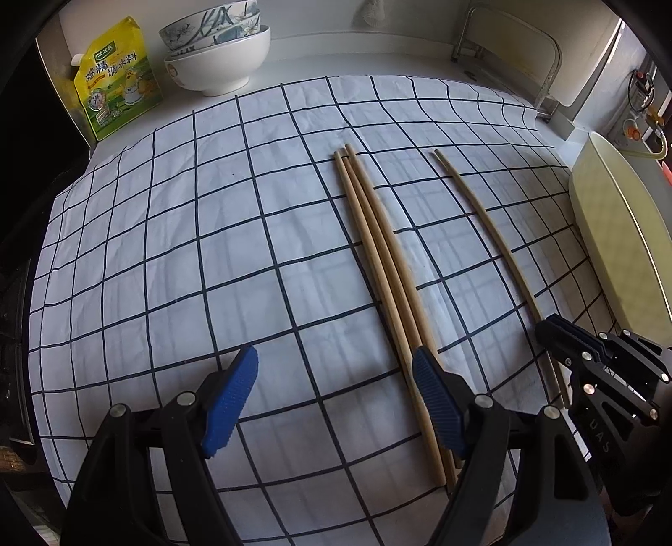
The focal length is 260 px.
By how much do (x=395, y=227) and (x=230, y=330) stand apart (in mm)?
119

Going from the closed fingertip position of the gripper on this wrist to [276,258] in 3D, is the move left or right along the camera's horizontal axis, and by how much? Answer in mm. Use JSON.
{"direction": "left", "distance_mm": 35}

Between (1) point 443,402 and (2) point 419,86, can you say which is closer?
(1) point 443,402

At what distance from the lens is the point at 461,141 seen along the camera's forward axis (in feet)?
0.68

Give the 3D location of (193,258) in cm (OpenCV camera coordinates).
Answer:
(-9.2, -1.6, 14.9)

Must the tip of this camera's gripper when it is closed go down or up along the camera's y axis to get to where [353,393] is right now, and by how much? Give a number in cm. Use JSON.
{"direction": "down", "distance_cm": 2.2}

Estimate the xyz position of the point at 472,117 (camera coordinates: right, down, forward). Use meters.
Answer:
(0.165, -0.198, 0.231)

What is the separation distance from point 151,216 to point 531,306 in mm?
296

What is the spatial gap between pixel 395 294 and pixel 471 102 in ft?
0.93

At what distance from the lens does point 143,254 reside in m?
0.15

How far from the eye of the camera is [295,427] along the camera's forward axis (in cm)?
11.5

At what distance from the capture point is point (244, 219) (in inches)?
6.30

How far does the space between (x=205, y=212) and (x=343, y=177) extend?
0.334ft

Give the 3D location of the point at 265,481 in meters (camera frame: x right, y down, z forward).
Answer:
(-0.037, 0.105, 0.102)

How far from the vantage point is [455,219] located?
0.17 m

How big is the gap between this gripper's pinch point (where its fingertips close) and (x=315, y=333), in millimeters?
14

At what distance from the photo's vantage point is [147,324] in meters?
0.13

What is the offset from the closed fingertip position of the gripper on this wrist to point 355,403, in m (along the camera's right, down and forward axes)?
(0.010, 0.027, -0.009)

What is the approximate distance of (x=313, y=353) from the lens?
0.429ft

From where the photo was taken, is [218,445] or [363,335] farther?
[363,335]

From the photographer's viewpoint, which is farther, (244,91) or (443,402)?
(244,91)

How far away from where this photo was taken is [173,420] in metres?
0.06

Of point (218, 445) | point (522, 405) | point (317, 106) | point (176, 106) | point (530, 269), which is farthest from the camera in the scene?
point (176, 106)

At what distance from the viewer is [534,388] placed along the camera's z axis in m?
0.12

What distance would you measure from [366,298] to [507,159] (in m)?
0.23

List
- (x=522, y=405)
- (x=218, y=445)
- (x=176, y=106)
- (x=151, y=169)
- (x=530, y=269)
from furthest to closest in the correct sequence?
(x=176, y=106) > (x=151, y=169) > (x=530, y=269) > (x=522, y=405) > (x=218, y=445)

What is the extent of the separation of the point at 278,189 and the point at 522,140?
0.31 m
